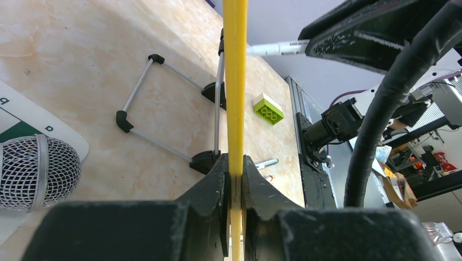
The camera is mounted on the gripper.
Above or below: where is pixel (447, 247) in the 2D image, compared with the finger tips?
Below.
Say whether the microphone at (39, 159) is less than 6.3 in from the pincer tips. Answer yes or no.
Yes.
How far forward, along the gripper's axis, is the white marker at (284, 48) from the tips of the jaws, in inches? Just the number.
3.5
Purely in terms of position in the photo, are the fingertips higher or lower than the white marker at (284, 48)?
Lower.
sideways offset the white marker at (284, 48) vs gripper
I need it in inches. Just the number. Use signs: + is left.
-1.6
